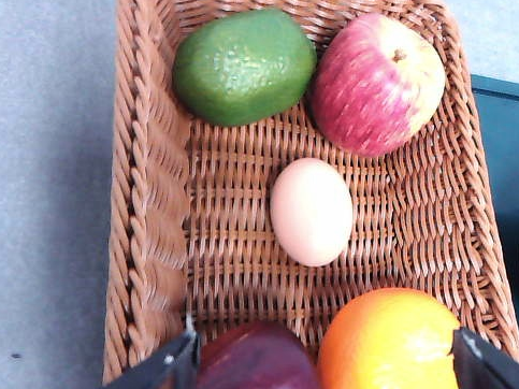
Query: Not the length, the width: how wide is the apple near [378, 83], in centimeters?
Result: 6.9 centimeters
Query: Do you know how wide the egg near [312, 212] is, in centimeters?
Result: 4.4 centimeters
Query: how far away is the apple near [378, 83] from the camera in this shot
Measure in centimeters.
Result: 25.3 centimeters
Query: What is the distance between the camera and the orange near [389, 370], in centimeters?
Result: 22.0 centimeters
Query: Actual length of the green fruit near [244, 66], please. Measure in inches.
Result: 3.1 inches
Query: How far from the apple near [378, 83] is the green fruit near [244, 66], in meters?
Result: 0.069 meters
